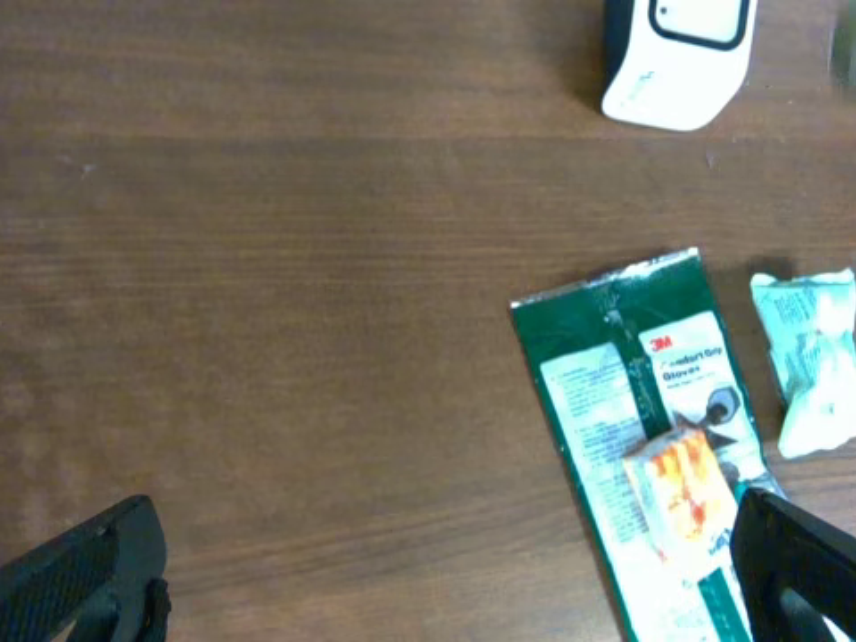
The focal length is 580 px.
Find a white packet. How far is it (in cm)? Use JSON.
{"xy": [808, 305], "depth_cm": 38.2}
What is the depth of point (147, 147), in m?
0.355
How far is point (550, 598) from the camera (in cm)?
34.2
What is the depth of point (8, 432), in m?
0.302
